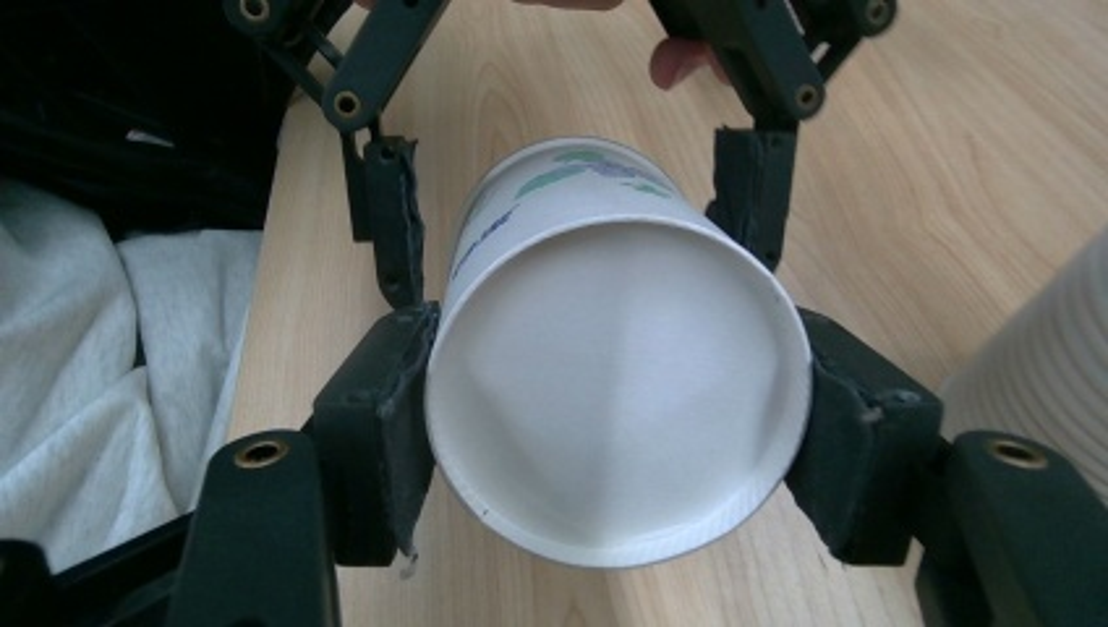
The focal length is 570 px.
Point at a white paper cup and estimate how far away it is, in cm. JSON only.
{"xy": [620, 374], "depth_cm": 7.9}
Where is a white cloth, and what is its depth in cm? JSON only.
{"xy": [113, 427], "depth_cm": 22.6}
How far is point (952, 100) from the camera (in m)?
0.286
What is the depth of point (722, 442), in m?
0.082
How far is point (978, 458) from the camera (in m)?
0.065
